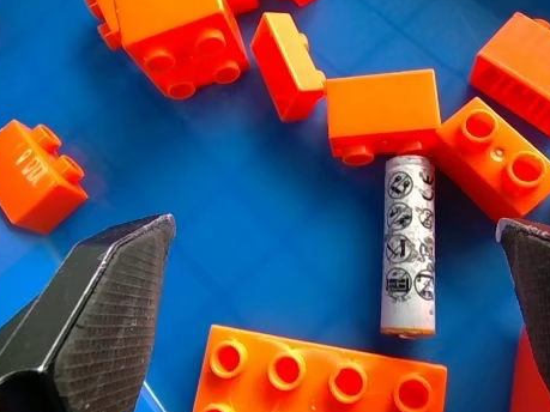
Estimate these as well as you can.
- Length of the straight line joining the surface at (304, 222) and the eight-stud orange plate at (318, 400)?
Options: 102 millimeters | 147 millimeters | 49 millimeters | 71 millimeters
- 49 millimeters
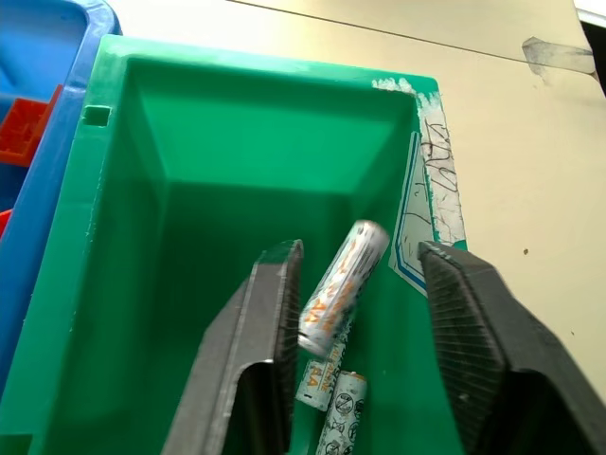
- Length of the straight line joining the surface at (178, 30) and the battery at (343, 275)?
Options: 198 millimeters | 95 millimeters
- 198 millimeters
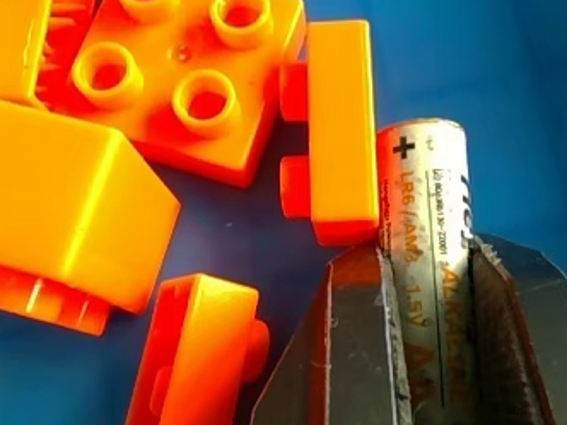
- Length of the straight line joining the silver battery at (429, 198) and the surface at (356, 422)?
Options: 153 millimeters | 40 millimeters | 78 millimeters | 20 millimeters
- 40 millimeters
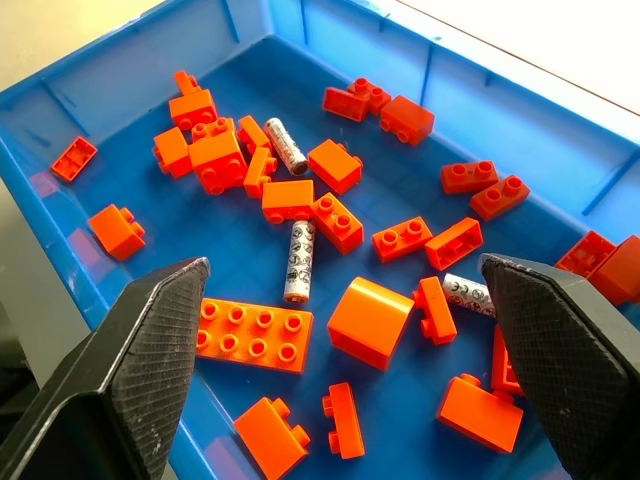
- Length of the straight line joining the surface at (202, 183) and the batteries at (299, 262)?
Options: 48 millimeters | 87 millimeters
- 87 millimeters
